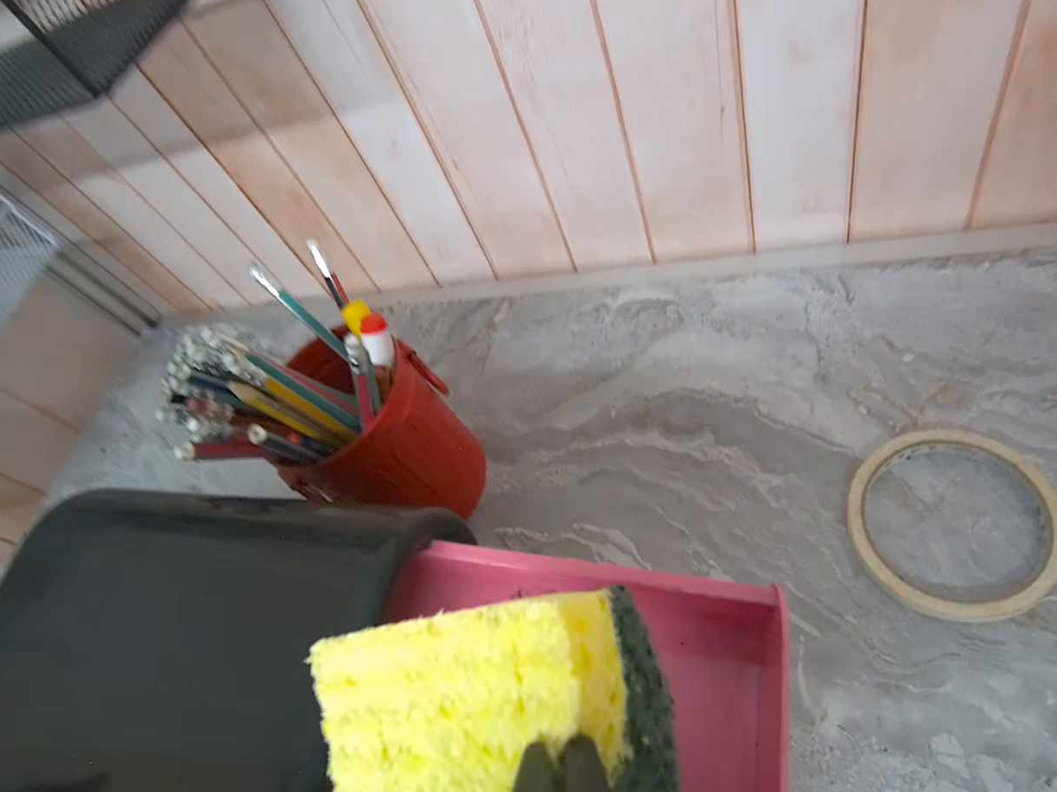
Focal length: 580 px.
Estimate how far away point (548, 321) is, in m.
0.46
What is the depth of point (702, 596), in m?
0.18
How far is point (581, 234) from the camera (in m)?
0.48
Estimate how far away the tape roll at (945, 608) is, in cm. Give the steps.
Actual size: about 9.4 cm
Opposite edges: (959, 430), (959, 621)
Size in the image = 621 - 430 = 191 px
Distance from the camera = focal length * actual size / size in the image = 580 * 9.4 / 191 = 28.5 cm
